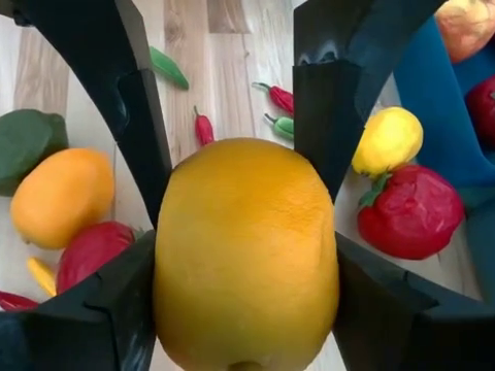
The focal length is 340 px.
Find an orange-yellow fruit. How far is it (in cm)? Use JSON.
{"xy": [245, 284], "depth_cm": 7.4}
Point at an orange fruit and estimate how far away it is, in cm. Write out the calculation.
Pixel: (62, 200)
Edges: (17, 231), (110, 161)
Apparent size = sqrt((110 - 17)^2 + (231 - 161)^2) = 116 px
Real size: about 7.6 cm
Distance from the camera = focal length * real size / apparent size = 340 * 7.6 / 116 = 22.3 cm
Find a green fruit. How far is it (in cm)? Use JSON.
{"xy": [25, 135], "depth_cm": 24.0}
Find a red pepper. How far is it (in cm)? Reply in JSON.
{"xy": [410, 215], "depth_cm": 22.3}
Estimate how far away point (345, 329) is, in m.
0.084
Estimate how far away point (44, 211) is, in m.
0.221
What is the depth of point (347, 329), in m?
0.084
